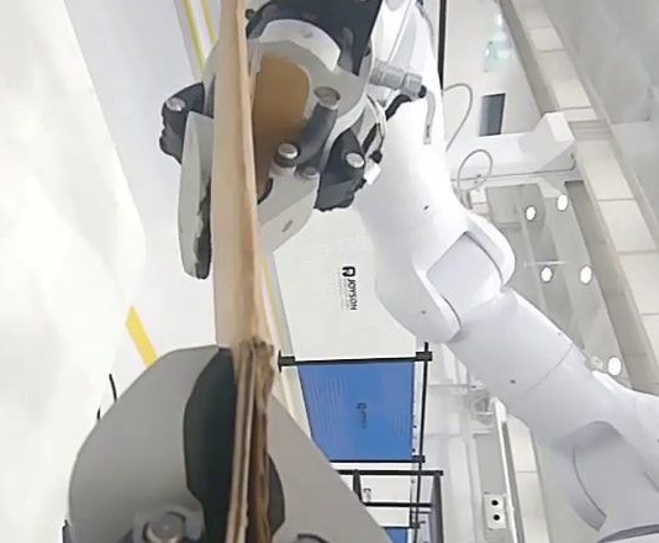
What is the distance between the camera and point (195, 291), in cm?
Somewhere near 278.2 cm.

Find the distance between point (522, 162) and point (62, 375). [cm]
Looks like 621.7 cm.

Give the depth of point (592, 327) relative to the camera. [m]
I'd say 5.728 m.

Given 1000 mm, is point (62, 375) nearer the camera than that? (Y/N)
Y

